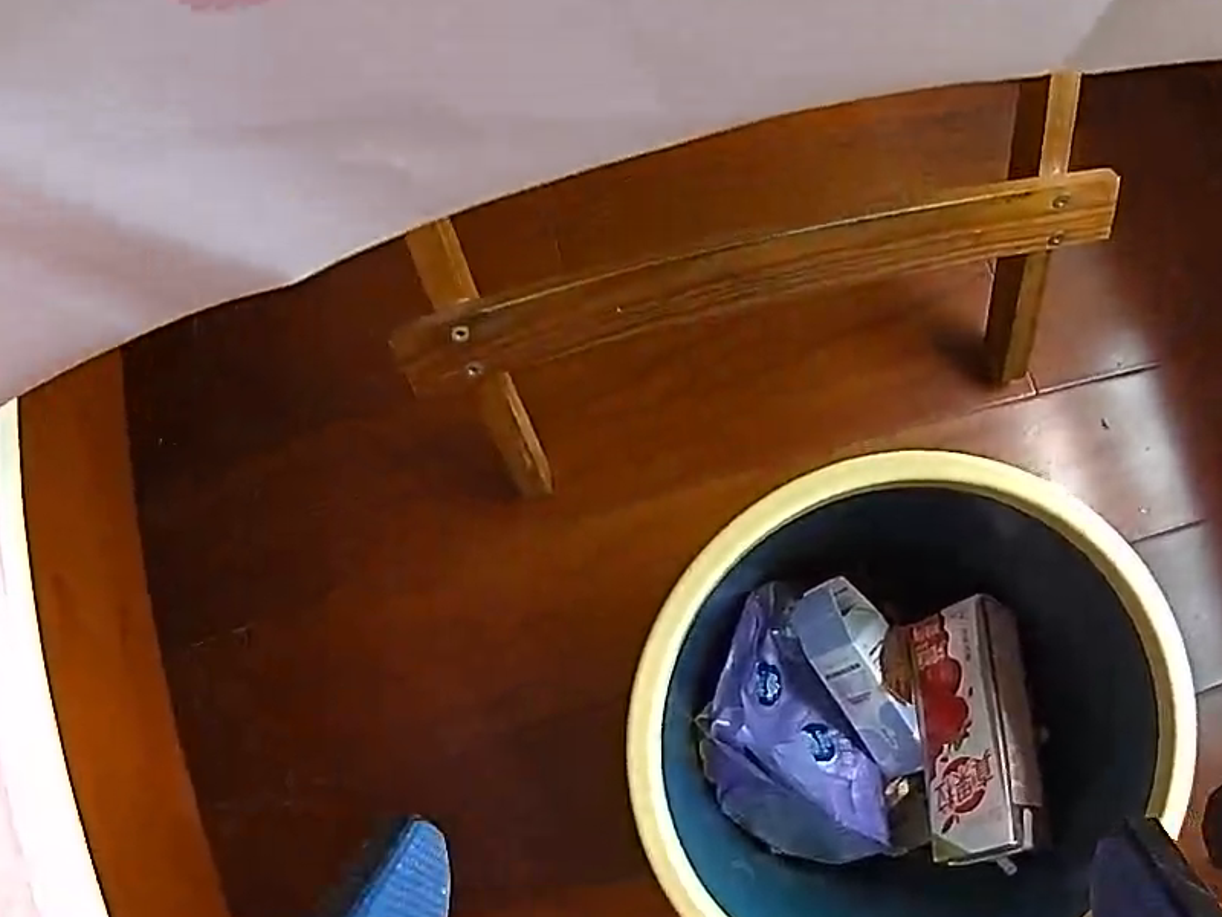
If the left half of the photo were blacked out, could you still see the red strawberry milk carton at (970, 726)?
yes
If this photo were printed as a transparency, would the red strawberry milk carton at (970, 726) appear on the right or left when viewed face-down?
left
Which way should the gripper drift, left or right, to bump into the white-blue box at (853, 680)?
right
